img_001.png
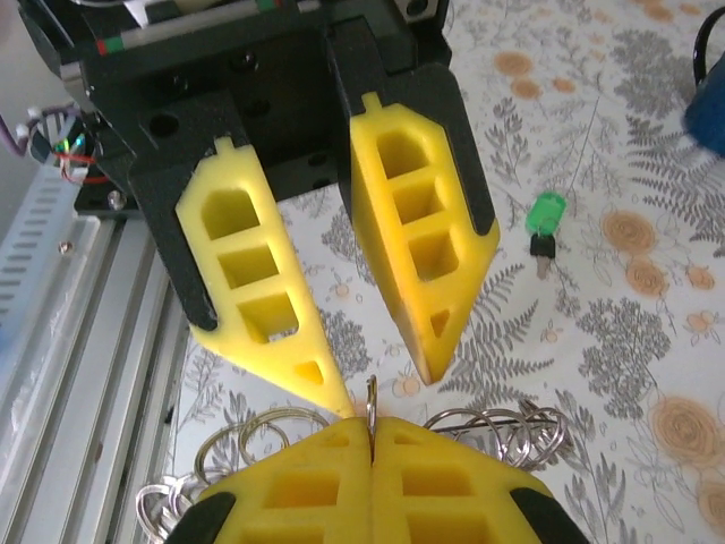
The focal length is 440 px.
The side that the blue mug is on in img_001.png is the right.
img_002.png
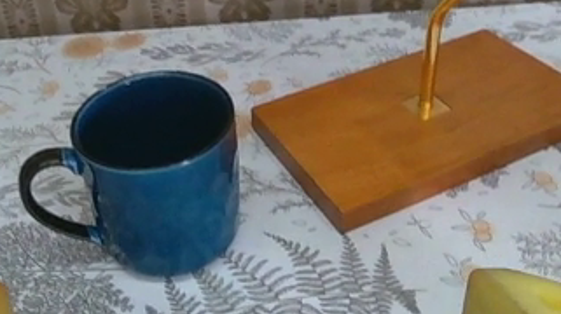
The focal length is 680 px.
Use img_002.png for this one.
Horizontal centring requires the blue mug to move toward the right.
